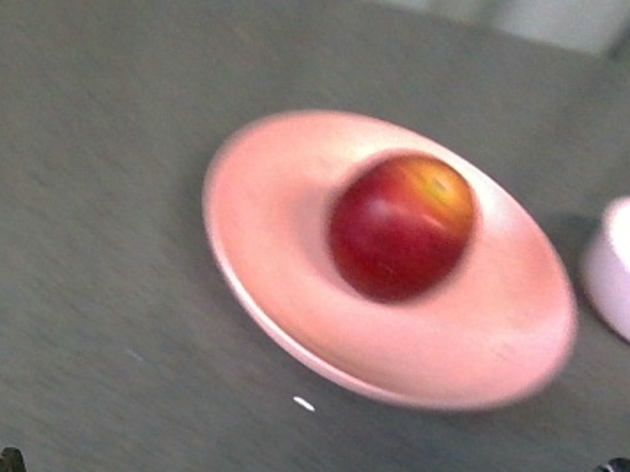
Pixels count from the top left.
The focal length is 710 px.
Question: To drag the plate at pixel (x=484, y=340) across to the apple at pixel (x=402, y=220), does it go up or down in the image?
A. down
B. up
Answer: B

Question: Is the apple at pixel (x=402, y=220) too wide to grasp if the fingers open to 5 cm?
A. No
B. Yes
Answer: B

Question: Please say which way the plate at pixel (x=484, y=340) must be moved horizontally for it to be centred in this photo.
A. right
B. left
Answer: B

